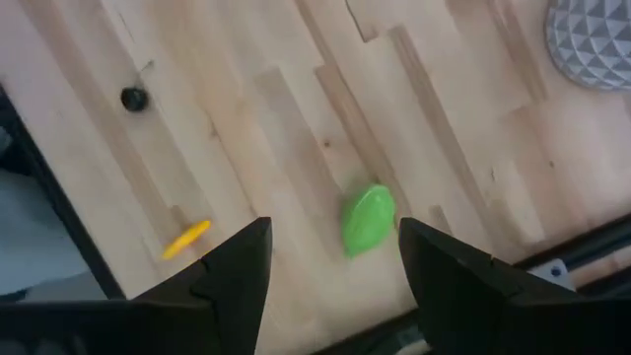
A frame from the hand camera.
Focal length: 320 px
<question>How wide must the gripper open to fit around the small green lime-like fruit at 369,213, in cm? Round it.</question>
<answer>7 centimetres</answer>
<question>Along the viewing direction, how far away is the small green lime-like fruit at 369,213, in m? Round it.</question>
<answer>0.33 metres</answer>
